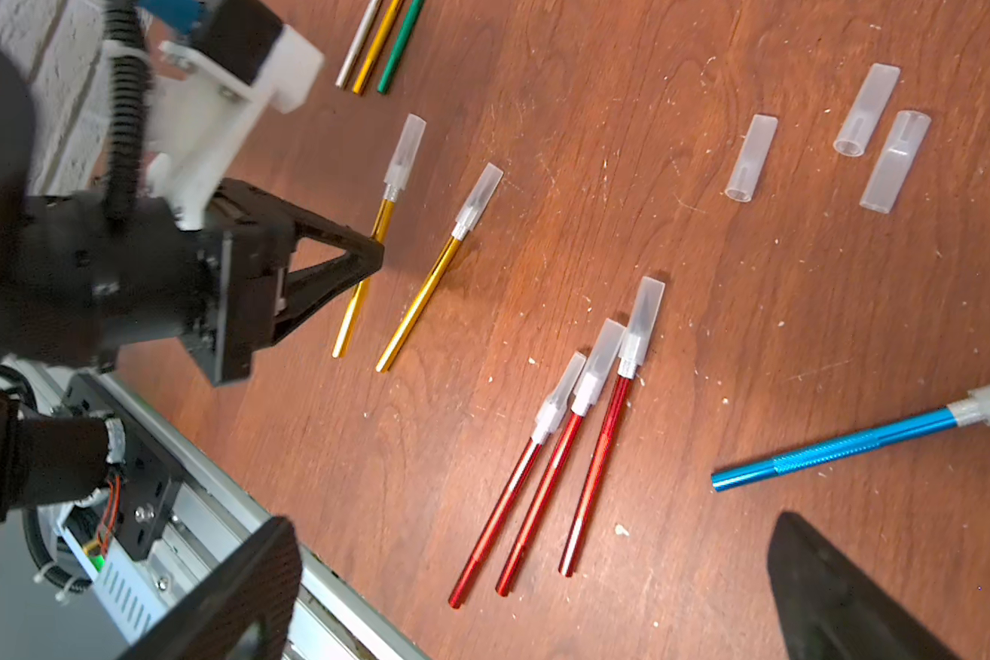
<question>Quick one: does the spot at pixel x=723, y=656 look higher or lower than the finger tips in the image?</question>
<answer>lower</answer>
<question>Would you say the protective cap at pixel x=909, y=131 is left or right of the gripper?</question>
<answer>right</answer>
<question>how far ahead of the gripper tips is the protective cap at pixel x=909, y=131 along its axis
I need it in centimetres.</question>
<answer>approx. 15.4 centimetres</answer>
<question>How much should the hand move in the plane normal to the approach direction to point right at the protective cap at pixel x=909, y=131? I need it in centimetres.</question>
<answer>right: 15.7 centimetres, up: 3.6 centimetres</answer>
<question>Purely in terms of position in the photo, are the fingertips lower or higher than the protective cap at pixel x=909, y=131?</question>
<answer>lower</answer>
